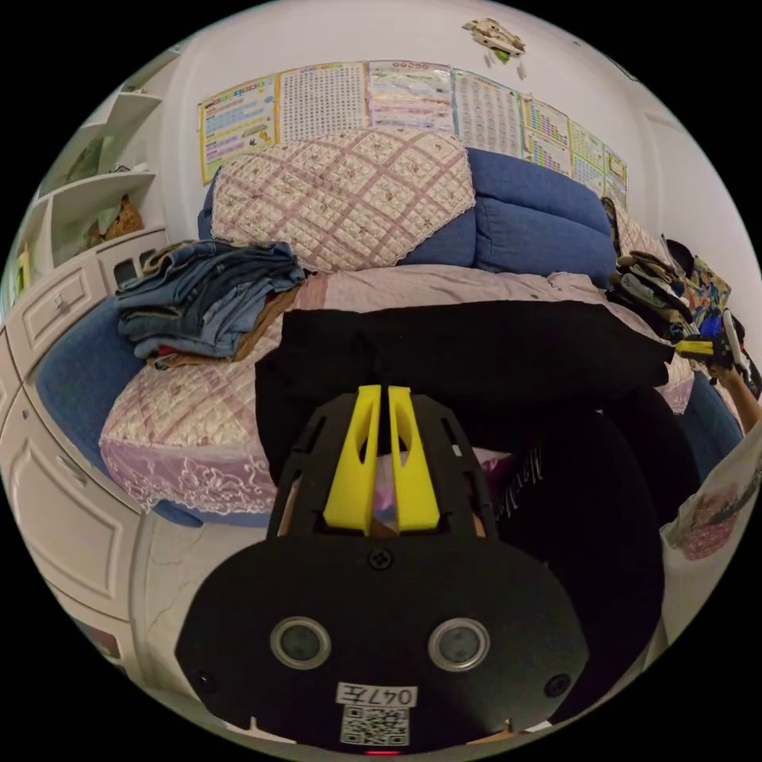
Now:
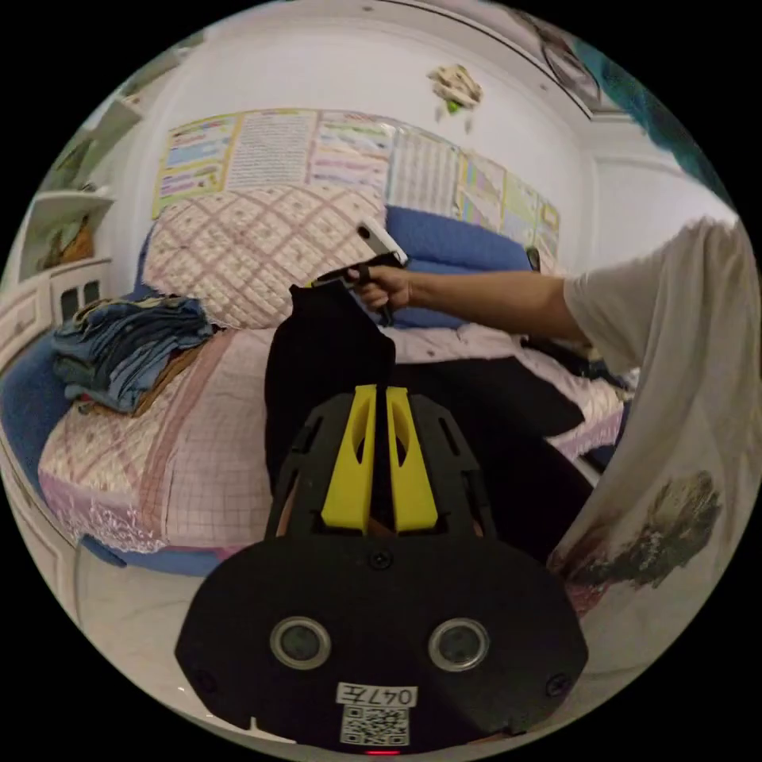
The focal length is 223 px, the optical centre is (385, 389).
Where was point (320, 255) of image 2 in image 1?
[411, 194]
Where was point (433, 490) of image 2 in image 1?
on the gripper
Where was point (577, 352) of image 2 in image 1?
[659, 311]
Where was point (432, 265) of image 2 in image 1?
[520, 209]
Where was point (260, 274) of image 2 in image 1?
[350, 214]
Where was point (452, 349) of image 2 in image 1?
[551, 294]
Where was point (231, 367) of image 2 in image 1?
[341, 305]
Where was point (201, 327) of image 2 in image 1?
[292, 270]
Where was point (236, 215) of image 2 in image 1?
[310, 160]
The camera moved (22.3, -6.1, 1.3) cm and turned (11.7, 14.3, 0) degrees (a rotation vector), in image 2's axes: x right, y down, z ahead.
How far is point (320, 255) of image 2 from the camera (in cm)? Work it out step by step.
Match in image 1: (411, 194)
Lens distortion: too large to triangulate
Depth by eye ≈ 97.4 cm
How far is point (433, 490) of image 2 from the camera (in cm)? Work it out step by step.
Match in image 1: it moves with the camera, so can't triangulate
Depth by eye ≈ 7.0 cm
